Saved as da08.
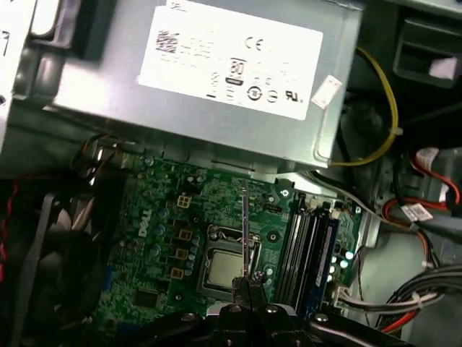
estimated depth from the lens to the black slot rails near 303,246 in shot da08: 27 centimetres.
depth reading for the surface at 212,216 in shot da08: 27 centimetres.
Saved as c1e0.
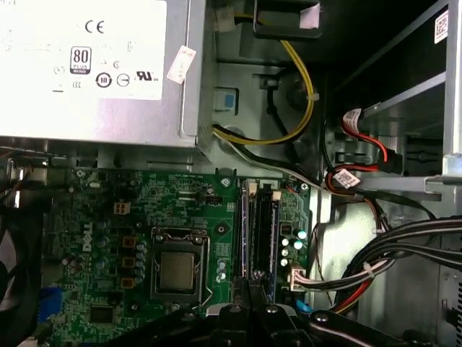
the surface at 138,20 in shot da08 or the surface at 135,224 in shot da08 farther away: The surface at 135,224 in shot da08.
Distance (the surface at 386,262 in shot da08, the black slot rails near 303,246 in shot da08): 10 centimetres.
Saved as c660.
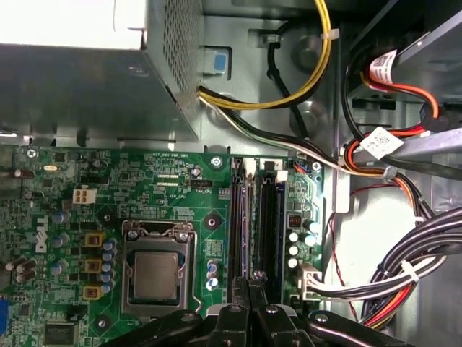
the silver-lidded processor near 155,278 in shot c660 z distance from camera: 20 centimetres.
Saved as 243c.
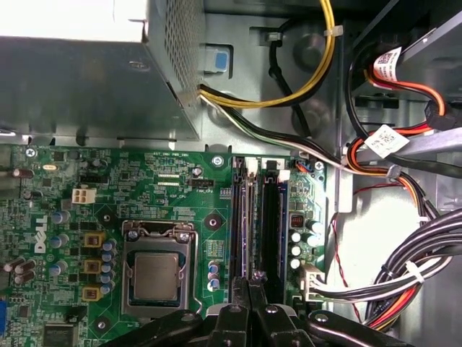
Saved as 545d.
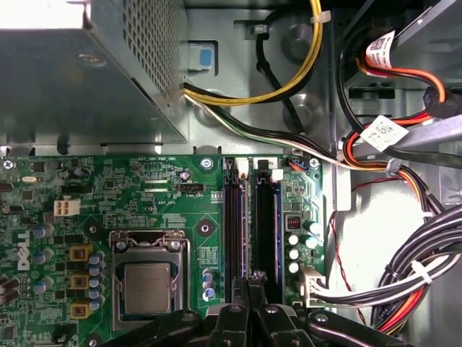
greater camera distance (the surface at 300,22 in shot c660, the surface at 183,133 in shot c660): The surface at 300,22 in shot c660.
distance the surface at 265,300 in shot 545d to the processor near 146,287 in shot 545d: 10 centimetres.
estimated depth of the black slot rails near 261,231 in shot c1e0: 25 centimetres.
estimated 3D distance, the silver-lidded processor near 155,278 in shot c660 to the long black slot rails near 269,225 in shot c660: 9 centimetres.
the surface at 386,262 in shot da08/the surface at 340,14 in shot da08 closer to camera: The surface at 340,14 in shot da08.
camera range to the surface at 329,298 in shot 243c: 17 centimetres.
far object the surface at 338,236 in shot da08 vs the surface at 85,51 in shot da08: The surface at 338,236 in shot da08.
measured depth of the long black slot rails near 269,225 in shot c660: 20 centimetres.
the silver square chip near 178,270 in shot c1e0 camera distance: 25 centimetres.
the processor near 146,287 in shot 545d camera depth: 18 centimetres.
